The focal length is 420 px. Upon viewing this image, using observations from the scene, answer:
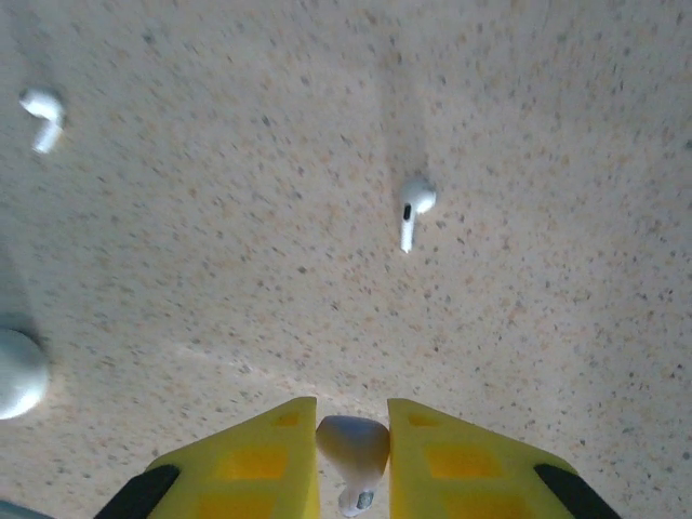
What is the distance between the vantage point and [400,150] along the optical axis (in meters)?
0.198

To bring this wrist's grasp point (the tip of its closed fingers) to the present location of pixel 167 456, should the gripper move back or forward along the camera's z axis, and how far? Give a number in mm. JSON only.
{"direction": "back", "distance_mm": 26}

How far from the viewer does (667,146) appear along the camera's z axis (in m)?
0.183

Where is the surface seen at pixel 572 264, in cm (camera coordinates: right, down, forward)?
(10.4, 0.0, 19.5)

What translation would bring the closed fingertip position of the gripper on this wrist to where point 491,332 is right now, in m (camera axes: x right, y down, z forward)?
(0.068, -0.002, 0.111)

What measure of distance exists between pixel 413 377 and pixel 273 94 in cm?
15.5

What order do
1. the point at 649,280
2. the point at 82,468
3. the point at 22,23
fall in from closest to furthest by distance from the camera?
the point at 649,280 → the point at 22,23 → the point at 82,468

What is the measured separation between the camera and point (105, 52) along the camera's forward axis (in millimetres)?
211

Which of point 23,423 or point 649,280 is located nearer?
point 649,280

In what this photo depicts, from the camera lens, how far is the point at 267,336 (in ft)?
0.719

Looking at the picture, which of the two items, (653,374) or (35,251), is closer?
(653,374)

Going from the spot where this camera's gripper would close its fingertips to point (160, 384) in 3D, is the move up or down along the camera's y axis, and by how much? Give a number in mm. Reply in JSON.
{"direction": "down", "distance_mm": 32}

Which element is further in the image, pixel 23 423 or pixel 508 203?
pixel 23 423

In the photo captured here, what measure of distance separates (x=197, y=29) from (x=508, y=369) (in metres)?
0.223

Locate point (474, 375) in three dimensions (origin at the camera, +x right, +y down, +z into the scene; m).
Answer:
(0.062, 0.055, 0.208)

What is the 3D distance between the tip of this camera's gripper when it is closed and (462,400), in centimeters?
13.4

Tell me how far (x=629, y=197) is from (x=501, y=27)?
0.095 m

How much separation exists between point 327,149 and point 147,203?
98 millimetres

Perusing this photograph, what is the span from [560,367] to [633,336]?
35 mm

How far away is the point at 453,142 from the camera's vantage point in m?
0.194

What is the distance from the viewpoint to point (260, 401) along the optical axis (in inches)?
8.85

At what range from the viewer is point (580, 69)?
18.3 cm

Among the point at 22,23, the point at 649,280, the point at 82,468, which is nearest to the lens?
the point at 649,280

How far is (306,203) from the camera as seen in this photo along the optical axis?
20.7 centimetres

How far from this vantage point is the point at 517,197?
0.194m

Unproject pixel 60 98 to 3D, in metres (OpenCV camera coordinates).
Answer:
(-0.149, -0.086, 0.217)

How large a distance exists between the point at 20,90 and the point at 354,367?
0.742 ft
